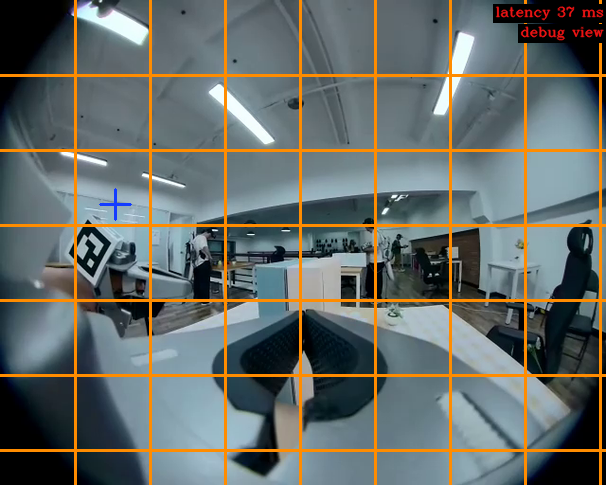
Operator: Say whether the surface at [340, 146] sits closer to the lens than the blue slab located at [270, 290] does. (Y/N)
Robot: N
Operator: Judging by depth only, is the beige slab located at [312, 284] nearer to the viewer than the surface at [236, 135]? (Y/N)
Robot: Y
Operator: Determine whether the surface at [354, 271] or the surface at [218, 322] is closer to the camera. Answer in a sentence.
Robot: The surface at [218, 322] is closest.
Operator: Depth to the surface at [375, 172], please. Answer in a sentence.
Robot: The camera is 2.48 metres from the surface at [375, 172].
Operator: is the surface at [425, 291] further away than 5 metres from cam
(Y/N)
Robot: N
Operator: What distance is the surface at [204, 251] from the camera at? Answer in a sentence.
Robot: I'd say 2.58 metres.
